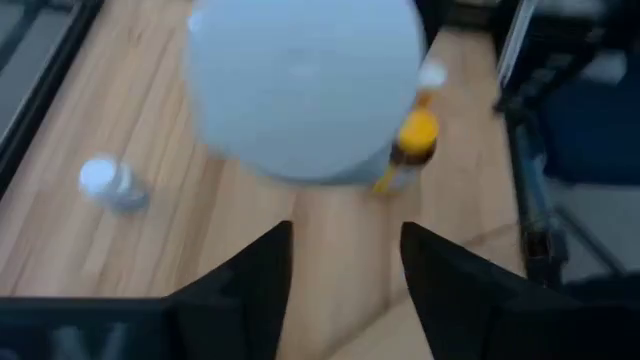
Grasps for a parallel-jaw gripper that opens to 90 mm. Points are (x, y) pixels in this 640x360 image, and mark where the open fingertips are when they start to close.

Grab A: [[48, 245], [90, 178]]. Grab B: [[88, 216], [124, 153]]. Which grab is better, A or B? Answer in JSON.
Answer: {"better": "B", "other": "finger_hits_object"}

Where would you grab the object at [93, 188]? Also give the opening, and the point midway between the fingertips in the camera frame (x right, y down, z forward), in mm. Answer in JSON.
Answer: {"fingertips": [[91, 214], [134, 155]], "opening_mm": 85, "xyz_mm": [-255, 1, 393]}

